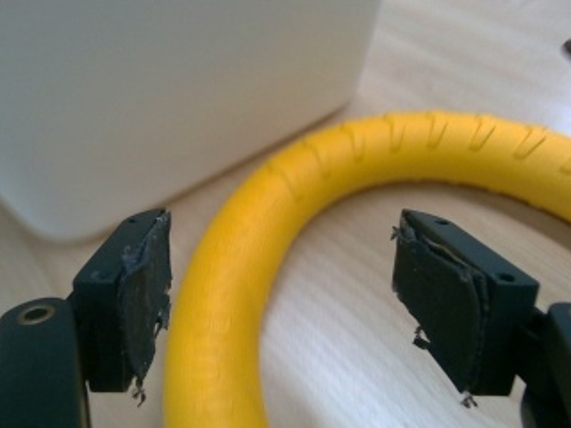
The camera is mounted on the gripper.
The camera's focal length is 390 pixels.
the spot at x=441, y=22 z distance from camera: 37.2 centimeters.
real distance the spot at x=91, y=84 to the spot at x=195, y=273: 9.1 centimeters.
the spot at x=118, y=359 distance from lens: 6.8 centimeters.
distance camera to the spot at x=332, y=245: 22.9 centimeters.
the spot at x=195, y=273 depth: 17.4 centimeters.
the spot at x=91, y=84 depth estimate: 15.0 centimeters.
